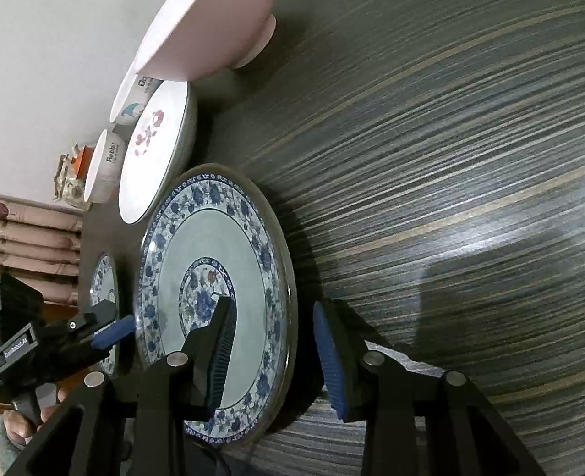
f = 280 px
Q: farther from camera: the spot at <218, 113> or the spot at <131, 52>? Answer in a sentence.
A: Measured from the camera, the farther of the spot at <218, 113> and the spot at <131, 52> is the spot at <131, 52>.
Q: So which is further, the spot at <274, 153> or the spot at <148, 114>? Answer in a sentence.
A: Measured from the camera, the farther of the spot at <274, 153> and the spot at <148, 114> is the spot at <148, 114>.
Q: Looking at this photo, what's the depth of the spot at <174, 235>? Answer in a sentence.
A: The spot at <174, 235> appears at a camera distance of 21.8 centimeters.
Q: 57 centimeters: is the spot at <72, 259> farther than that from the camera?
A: Yes.
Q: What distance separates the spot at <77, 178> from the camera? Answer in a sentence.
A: From the viewpoint of this photo, the spot at <77, 178> is 50.9 centimeters away.
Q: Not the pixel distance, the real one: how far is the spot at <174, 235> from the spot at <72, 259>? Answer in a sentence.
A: The spot at <72, 259> lies at a distance from the spot at <174, 235> of about 108.1 centimeters.
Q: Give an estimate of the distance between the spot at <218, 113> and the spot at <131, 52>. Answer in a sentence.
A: distance from the spot at <218, 113> to the spot at <131, 52> is roughly 38.8 centimeters
